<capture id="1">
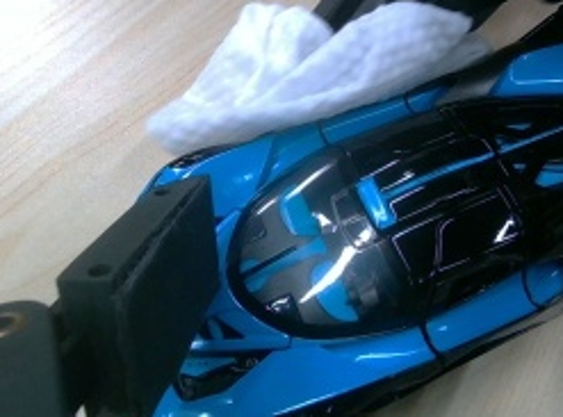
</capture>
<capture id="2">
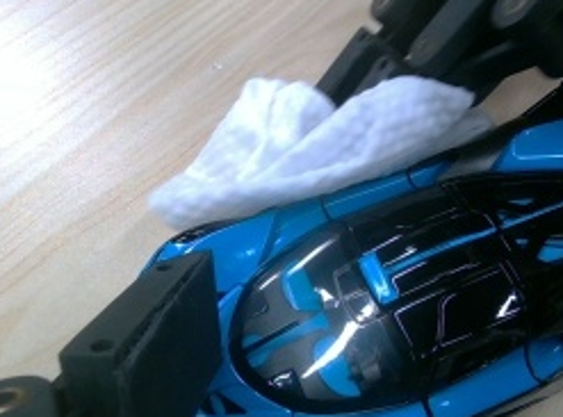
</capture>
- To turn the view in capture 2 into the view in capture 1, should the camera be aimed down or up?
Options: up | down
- down
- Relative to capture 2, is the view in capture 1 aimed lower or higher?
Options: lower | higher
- lower
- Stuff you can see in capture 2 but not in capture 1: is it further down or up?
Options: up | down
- up
